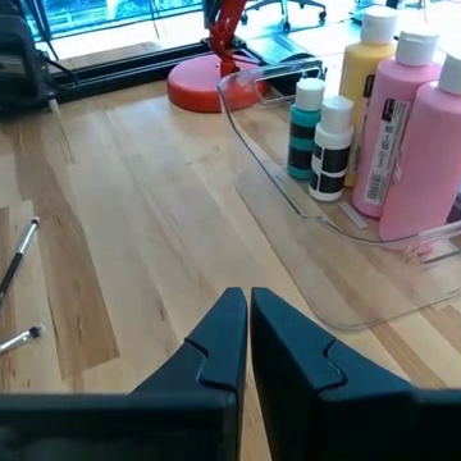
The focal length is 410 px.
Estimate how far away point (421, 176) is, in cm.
31.4
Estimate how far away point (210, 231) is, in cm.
40.2
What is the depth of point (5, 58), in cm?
54.1
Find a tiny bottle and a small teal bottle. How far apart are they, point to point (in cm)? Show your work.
Tiny bottle: pixel (334, 128), depth ≈ 37.0 cm
Small teal bottle: pixel (305, 109), depth ≈ 39.6 cm
Offset across the image ≈ 3.2 cm
Depth offset = 39.6 - 37.0 = 2.6 cm
Distance = √(offset across the image² + depth offset²) = √(3.2² + 2.6²) = 4.1 cm
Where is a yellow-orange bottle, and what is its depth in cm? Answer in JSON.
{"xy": [365, 53], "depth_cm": 34.6}
